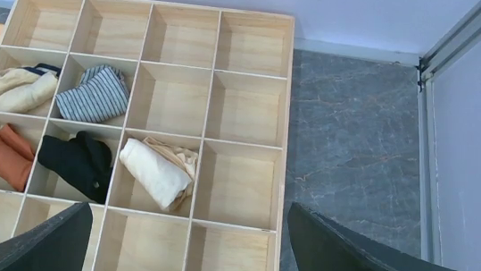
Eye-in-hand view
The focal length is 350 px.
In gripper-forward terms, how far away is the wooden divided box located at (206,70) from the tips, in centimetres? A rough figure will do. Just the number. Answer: 35
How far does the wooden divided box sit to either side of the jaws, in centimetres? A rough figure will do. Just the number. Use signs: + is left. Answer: -2
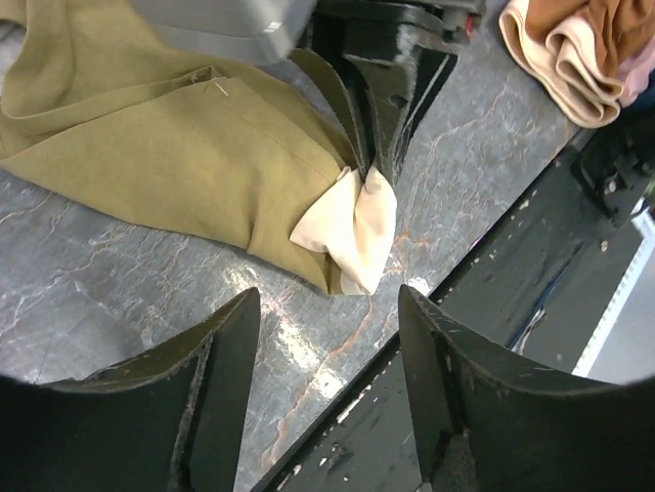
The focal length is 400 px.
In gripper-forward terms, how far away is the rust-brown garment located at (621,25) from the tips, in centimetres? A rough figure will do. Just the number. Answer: 30
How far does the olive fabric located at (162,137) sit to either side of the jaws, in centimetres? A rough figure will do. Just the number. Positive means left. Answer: +8
